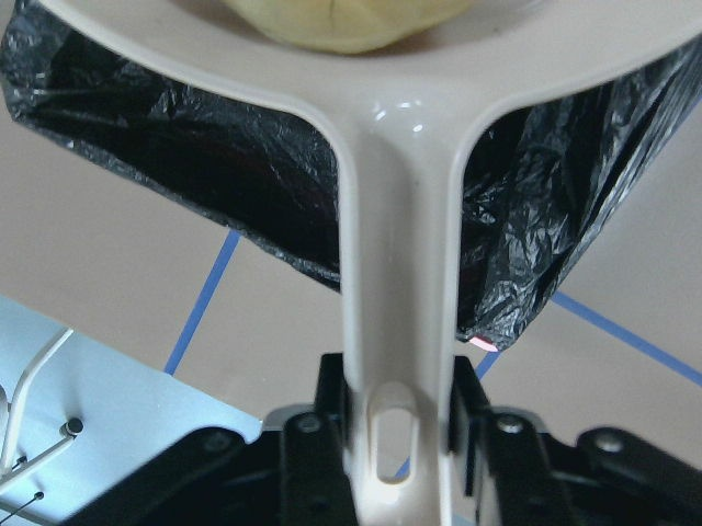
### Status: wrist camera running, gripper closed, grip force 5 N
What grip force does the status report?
5 N

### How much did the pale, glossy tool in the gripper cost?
I can't tell its price from the photo.

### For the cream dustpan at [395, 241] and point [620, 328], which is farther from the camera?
point [620, 328]

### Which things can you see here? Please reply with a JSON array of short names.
["cream scoop-like tool with a handle", "pale yellow object", "black plastic bag", "black gripper fingers", "beige floor with blue lines", "white metal legs"]

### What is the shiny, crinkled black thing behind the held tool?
A black plastic bag

